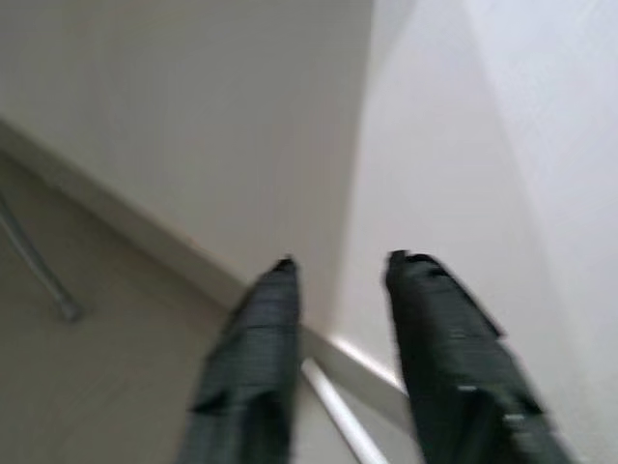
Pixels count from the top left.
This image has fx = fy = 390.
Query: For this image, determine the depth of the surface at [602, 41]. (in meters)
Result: 0.37 meters
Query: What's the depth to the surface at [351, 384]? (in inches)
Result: 25 inches
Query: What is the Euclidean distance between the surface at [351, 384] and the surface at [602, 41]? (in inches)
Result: 21 inches
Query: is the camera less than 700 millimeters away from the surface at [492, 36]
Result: yes
